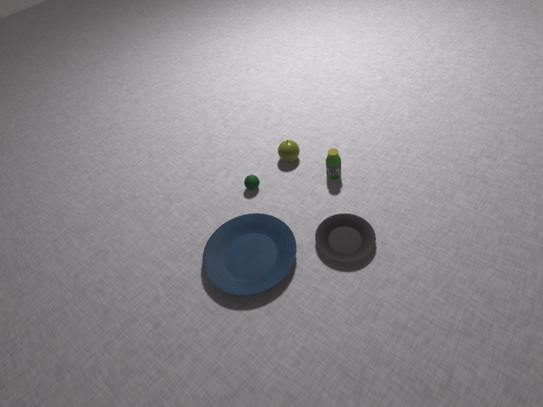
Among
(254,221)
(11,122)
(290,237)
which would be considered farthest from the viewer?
(11,122)

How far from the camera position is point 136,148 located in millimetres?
1226

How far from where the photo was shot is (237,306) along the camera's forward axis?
0.746 meters

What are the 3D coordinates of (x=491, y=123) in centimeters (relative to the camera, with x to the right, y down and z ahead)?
(68.3, -24.9, 101.2)

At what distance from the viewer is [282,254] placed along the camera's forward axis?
807 mm

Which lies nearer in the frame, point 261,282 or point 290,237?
point 261,282

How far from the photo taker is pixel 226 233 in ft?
2.864

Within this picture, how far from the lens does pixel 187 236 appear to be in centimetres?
90.4

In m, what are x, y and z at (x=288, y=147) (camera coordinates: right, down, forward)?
(0.051, -0.170, 0.996)

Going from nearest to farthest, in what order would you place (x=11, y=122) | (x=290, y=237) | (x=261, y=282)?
(x=261, y=282) → (x=290, y=237) → (x=11, y=122)

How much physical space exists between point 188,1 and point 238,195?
80.11 inches

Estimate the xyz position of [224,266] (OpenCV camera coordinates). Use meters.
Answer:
(-0.118, 0.158, 0.816)

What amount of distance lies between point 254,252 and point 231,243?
7.1 centimetres

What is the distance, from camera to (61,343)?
754mm

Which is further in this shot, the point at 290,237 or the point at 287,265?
the point at 290,237

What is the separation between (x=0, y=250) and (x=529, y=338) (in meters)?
1.358

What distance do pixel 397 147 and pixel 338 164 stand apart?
22.7cm

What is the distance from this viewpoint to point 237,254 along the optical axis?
835 mm

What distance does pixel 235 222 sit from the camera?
0.886 metres

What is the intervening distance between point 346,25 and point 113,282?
5.204 ft

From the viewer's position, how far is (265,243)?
84.4 centimetres

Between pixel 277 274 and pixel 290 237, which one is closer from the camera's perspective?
pixel 277 274

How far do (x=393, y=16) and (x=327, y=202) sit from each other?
1267 mm
